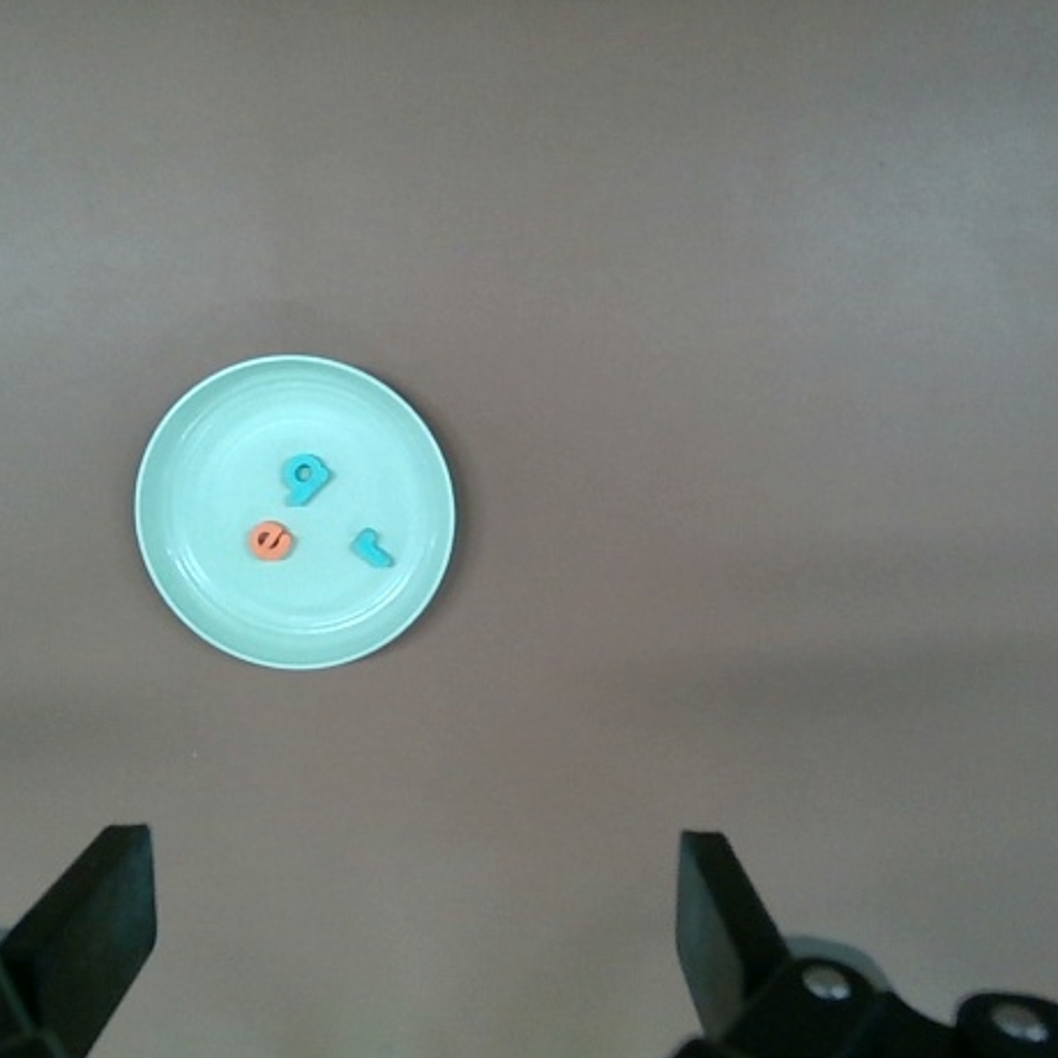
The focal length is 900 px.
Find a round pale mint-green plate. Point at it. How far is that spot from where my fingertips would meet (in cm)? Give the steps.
Where the fingertips would meet: pixel (424, 851), depth ≈ 16.4 cm
Round pale mint-green plate: pixel (316, 609), depth ≈ 58.6 cm
Ahead = object depth - fingertip depth = 58.6 - 16.4 = 42.2 cm
Right of the fingertips ≈ -9.8 cm
Down from the fingertips ≈ -0.5 cm
Distance = √(ahead² + right² + down²) = √(42.2² + (-9.8)² + (-0.5)²) = 43.3 cm
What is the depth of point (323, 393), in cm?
55.7
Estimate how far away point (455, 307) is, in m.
0.56
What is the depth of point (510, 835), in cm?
62.1
